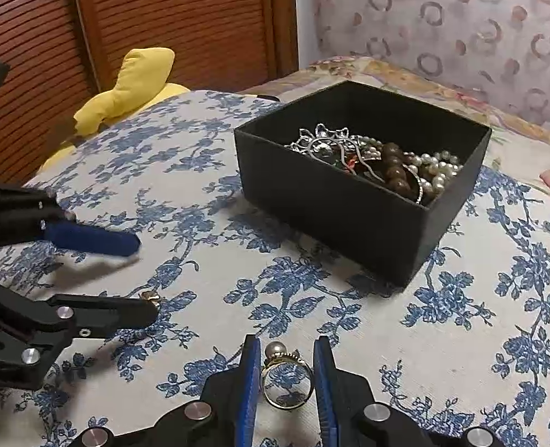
Prompt: Tell me how far it is between pixel x=505, y=244 and pixel x=516, y=78. [centimetres] Roughly is fine.
Response: 187

Prompt: Tell me whether pixel x=136, y=274 is closer to the camera than pixel x=504, y=157.
Response: Yes

Prompt: Guess how far pixel x=387, y=43 is from the lens. [centimetres] Roughly is fine.
Response: 179

